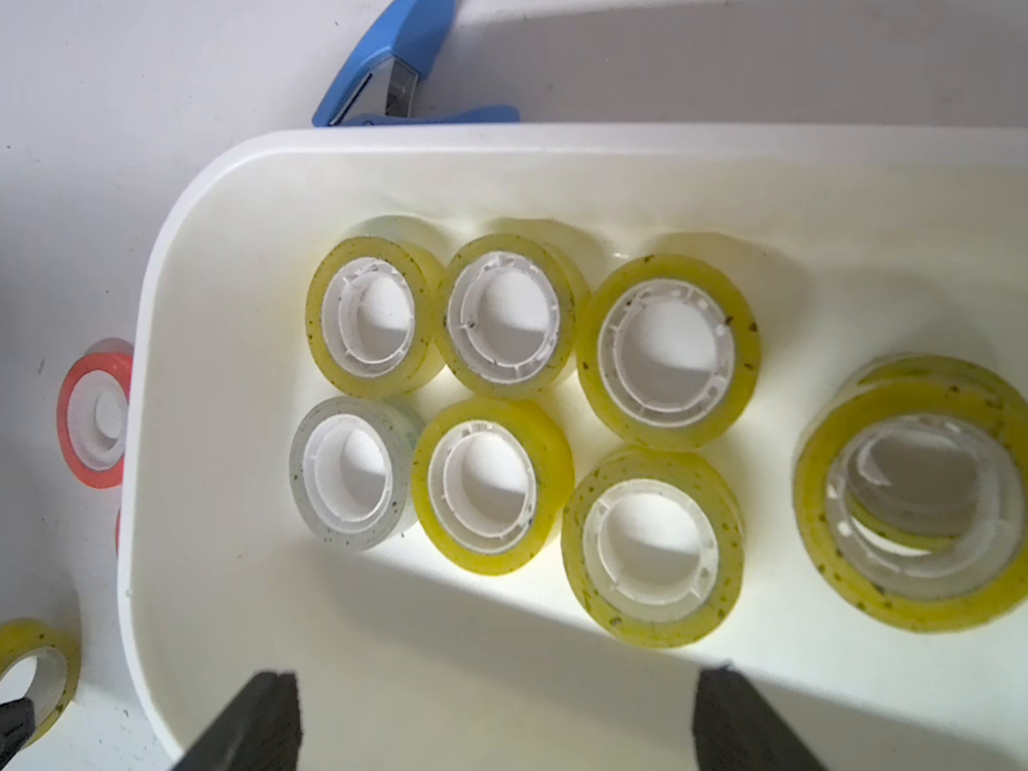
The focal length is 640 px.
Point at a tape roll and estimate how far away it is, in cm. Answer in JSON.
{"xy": [650, 516], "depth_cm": 18.9}
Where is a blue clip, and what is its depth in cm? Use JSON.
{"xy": [389, 64], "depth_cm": 20.4}
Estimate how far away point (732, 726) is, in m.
0.082
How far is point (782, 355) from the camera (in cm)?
17.6
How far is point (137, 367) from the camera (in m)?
0.183
